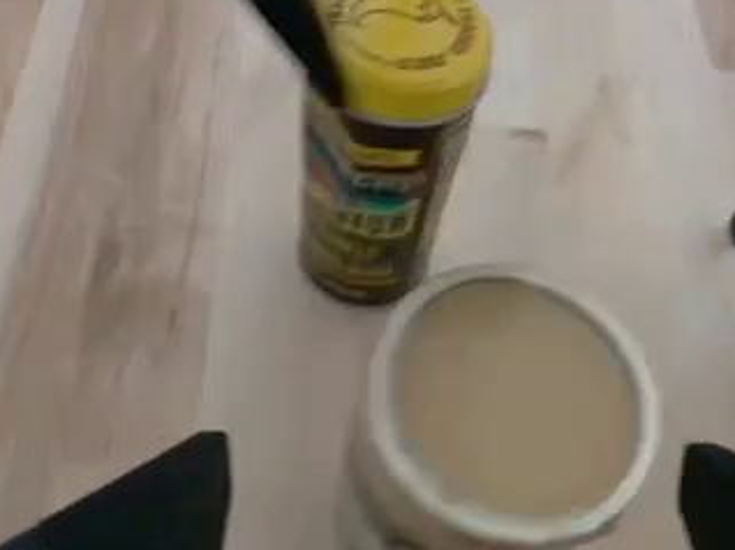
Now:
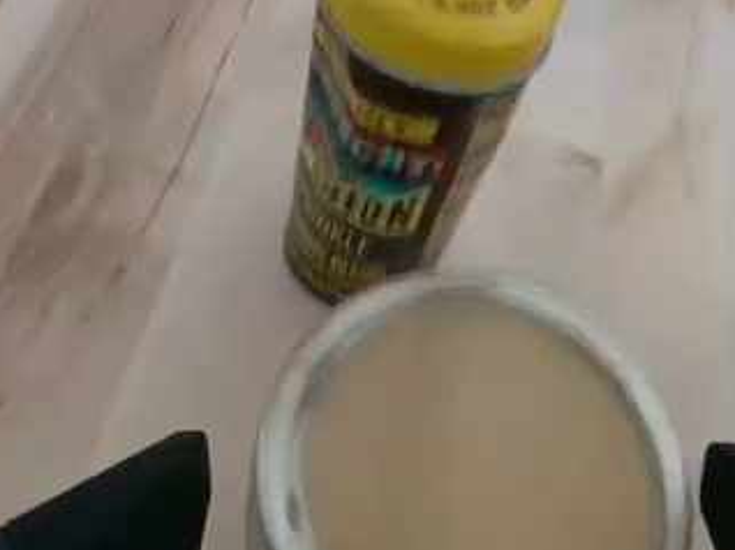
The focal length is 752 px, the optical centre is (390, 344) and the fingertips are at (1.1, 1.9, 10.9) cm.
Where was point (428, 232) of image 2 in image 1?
[421, 228]
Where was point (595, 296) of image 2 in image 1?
[563, 248]
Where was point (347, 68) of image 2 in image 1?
[345, 127]
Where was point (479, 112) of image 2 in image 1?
[448, 131]
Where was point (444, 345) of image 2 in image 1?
[476, 319]
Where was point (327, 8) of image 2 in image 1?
[319, 85]
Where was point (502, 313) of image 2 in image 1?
[504, 286]
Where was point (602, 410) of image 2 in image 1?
[591, 343]
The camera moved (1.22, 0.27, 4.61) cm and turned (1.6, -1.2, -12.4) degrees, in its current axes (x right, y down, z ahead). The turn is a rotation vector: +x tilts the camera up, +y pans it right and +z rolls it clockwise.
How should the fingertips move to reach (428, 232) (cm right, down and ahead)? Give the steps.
In image 1: (421, 228)
Lens distortion: small
Without the rotation = (421, 228) rotated by (-1.6, 1.2, 12.4) degrees = (458, 260)
Shift in x = 458 - 428 = 30 px
Pixels from centre = 458 - 390 = 68 px
Depth = (focal length · move right - pixels from centre · move ahead) / shift = (752 · 1.22 - 68 · 4.61) / 30 = (917.44 - 313.48) / 30 = 603.96 / 30 = 20.1 cm
Right of the camera = (x - centre x) · depth / focal length = (428 - 390) · 20.1 / 752 = 1.0 cm
Down from the camera = (y - centre y) · depth / focal length = (232 - 344) · 20.1 / 752 = -3.0 cm
Offset = (right, down, depth) - fingertips = (1.0, -3.0, 20.1) - (1.1, 1.9, 10.9) = (-0.1, -4.9, 9.2) cm
Is that point where the fingertips would close? no
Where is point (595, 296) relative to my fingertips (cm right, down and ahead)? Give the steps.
In image 1: (563, 248)
Lens distortion: small
Without the rotation = (563, 248) rotated by (-1.6, 1.2, 12.4) degrees = (594, 310)
Shift in y = 310 - 296 = 14 px
Pixels from centre = 310 - 344 = -34 px
Depth = (focal length · move down - pixels from centre · move ahead) / shift = (752 · 0.27 - (-34) · 4.61) / 14 = (203.04 - (-156.74)) / 14 = 359.78 / 14 = 25.7 cm
Right of the camera = (x - centre x) · depth / focal length = (595 - 390) · 25.7 / 752 = 7.0 cm
Down from the camera = (y - centre y) · depth / focal length = (296 - 344) · 25.7 / 752 = -1.6 cm
Offset = (right, down, depth) - fingertips = (7.0, -1.6, 25.7) - (1.1, 1.9, 10.9) = (5.9, -3.5, 14.8) cm
Is that point where the fingertips would close? no
